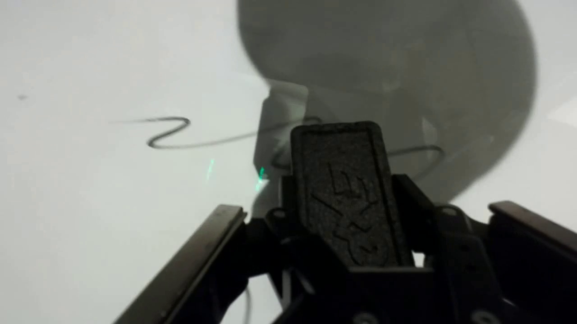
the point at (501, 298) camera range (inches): 3.0
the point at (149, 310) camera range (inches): 3.1
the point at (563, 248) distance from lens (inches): 4.1
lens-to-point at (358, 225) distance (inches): 5.8
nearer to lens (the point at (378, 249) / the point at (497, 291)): point at (497, 291)
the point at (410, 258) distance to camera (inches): 5.5
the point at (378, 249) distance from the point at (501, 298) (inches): 2.6
